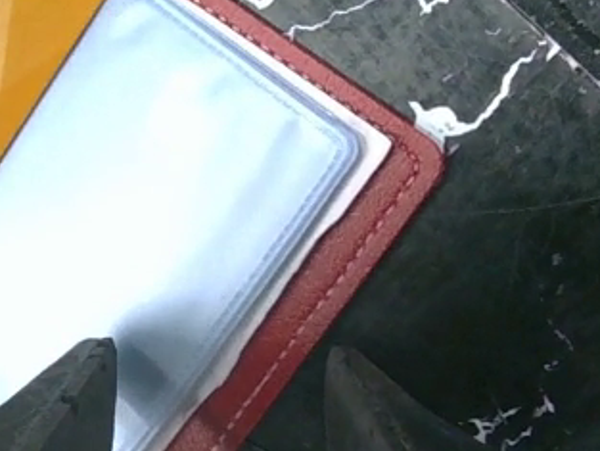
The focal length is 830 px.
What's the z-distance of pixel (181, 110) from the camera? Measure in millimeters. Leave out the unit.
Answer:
143
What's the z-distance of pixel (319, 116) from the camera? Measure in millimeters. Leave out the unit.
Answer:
139
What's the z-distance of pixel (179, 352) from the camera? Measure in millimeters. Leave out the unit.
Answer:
149
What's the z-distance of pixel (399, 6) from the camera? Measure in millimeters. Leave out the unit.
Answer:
142
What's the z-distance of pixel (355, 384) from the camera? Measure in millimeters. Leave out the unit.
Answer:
118
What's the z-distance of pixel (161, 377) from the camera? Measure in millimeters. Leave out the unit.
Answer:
150
